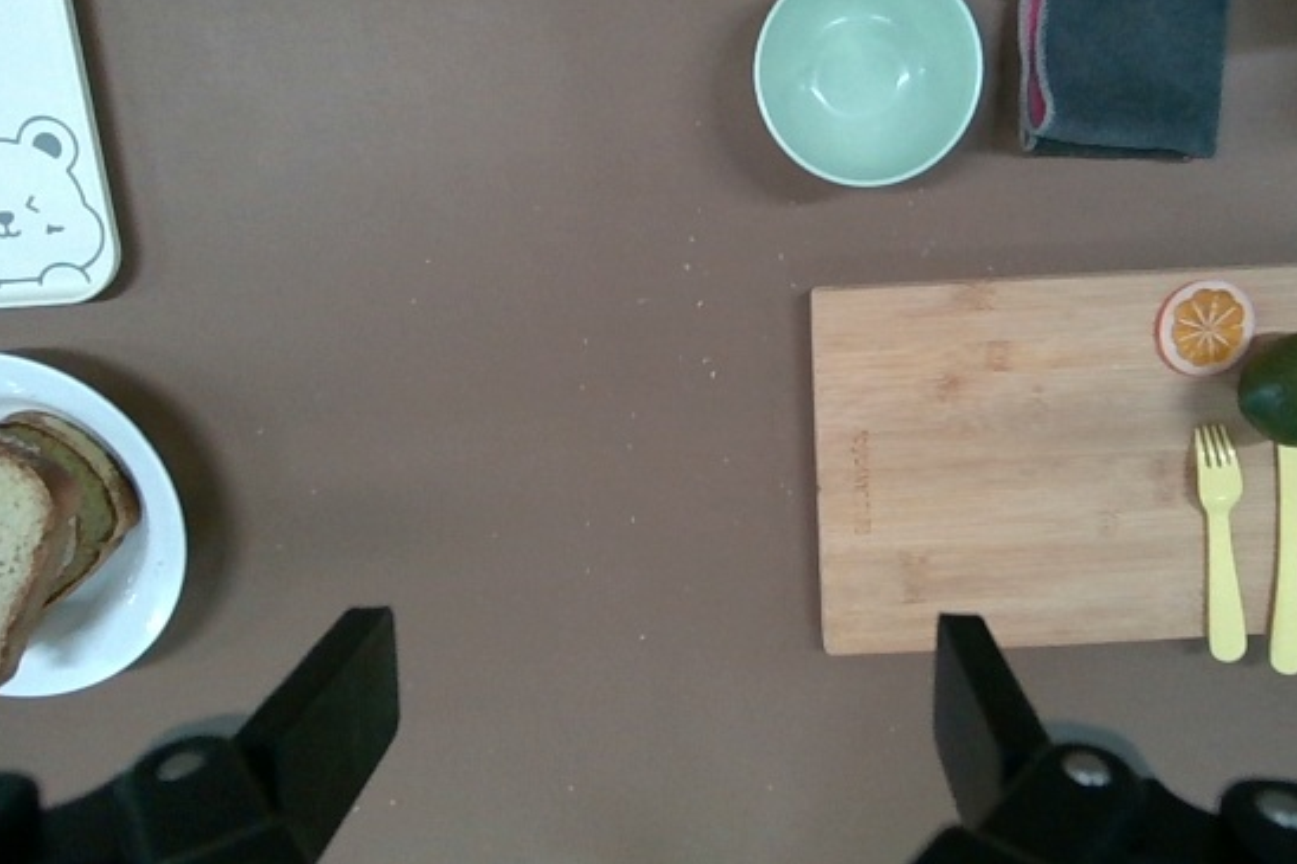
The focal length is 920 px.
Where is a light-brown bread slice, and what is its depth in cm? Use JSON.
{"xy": [27, 500], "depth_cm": 51.9}
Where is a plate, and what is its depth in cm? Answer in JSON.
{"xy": [105, 623], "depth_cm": 57.9}
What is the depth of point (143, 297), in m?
0.563
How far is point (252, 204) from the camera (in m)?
0.552
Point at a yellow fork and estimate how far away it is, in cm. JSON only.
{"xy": [1220, 486], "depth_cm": 55.3}
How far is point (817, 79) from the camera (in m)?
0.520
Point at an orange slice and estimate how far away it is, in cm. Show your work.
Position in the image: (1205, 327)
Opposite edges: (1158, 327), (1253, 327)
Size in pixels = 1253 - 1158 = 95 px
Physical size ≈ 5.6 cm
Distance = focal length · physical size / size in pixels = 920 · 5.6 / 95 = 54.2 cm
